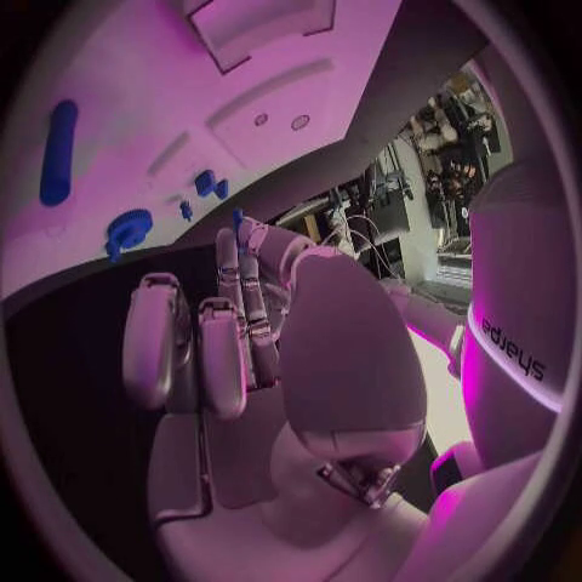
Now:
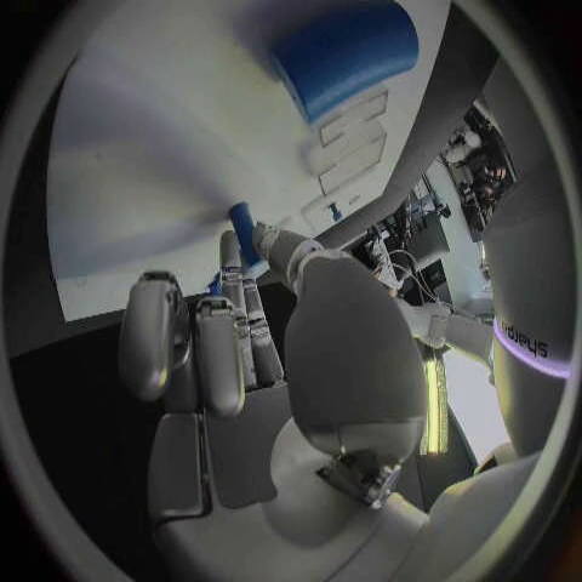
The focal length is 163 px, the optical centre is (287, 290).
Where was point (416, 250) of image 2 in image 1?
[377, 223]
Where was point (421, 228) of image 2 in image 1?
[383, 204]
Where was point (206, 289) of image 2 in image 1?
[107, 252]
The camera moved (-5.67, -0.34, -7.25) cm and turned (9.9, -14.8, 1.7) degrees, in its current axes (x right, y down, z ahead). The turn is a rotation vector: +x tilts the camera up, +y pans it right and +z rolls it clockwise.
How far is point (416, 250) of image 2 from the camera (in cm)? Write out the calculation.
In image 1: (377, 223)
Lens distortion: too large to triangulate
Depth ~ 121.5 cm
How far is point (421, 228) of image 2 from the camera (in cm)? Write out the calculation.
In image 1: (383, 204)
Lens distortion: too large to triangulate
Depth ~ 115.1 cm
